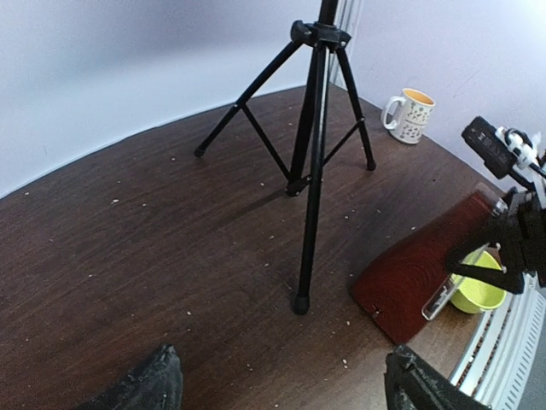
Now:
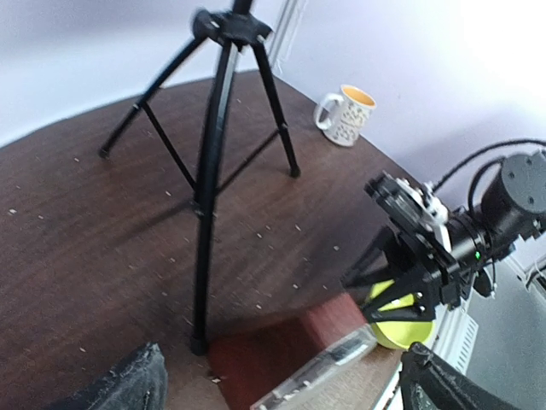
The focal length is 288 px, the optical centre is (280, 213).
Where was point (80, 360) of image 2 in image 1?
[186, 322]
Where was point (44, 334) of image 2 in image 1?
[150, 300]
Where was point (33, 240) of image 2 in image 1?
[138, 223]
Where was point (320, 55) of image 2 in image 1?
[378, 64]
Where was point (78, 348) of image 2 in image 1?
[185, 312]
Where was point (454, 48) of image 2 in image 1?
[497, 43]
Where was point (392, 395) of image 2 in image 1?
[472, 359]
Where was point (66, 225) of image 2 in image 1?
[170, 210]
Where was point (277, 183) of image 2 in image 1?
[356, 175]
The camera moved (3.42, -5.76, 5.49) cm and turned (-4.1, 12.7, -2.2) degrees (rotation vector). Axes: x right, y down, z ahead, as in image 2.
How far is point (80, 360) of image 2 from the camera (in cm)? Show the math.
In image 1: (186, 322)
Lens distortion: too large to triangulate
Depth by eye ≈ 23.1 cm
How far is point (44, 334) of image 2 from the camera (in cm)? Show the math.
In image 1: (150, 300)
Lens distortion: too large to triangulate
Depth by eye ≈ 23.0 cm
